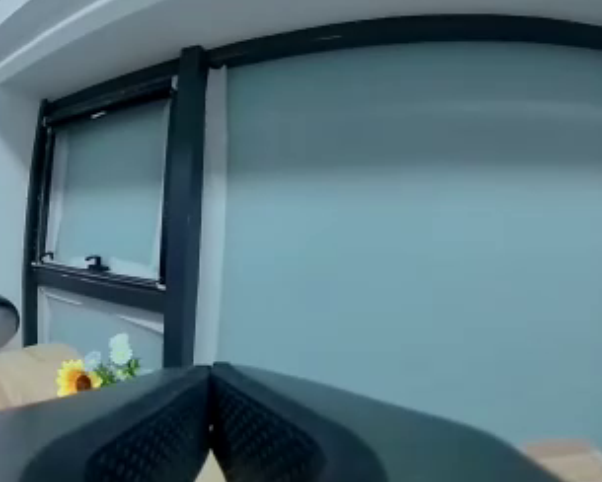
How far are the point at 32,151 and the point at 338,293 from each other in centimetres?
147.3

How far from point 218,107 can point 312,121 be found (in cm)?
33.0

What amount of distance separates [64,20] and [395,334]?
1.60 m

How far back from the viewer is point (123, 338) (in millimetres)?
434

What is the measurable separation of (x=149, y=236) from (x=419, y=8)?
115.0 cm

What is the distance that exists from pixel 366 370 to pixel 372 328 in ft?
0.41

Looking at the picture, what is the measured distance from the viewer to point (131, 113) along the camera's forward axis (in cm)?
99.9

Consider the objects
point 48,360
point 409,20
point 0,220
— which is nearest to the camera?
point 48,360

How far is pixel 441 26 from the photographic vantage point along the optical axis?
0.77 metres

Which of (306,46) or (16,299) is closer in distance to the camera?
(306,46)

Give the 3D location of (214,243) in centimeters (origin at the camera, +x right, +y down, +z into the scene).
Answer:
(-28.2, 1.2, 95.4)

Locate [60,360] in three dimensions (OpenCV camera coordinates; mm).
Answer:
(-612, 339, 597)

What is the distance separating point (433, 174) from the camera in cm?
83.2

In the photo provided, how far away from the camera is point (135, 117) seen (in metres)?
1.00

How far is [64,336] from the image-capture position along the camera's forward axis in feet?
3.47

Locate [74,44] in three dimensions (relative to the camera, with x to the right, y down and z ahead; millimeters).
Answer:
(-727, -679, 689)

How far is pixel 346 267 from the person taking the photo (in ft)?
2.88

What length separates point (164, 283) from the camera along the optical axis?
89.3 cm

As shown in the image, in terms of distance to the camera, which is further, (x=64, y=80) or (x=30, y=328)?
(x=30, y=328)

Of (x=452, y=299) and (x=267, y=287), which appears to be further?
(x=267, y=287)

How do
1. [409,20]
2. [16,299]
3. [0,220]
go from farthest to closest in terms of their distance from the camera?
[16,299], [0,220], [409,20]

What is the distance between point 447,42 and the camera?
2.661 ft

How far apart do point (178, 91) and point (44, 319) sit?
1.24m
